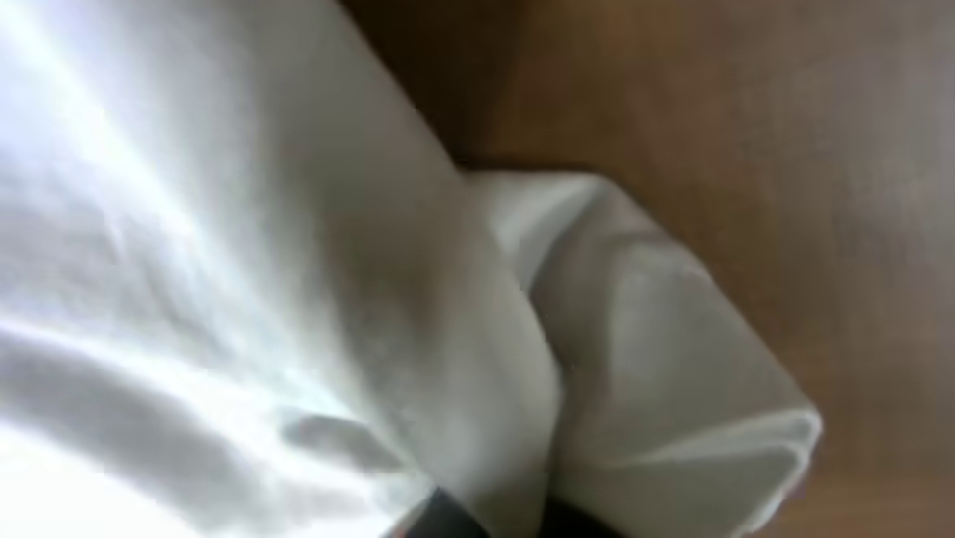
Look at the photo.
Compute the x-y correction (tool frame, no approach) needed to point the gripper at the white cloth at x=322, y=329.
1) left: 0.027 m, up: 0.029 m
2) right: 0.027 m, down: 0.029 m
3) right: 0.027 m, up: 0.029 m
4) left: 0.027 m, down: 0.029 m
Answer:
1
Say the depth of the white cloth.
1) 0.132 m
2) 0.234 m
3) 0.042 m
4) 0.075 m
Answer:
4
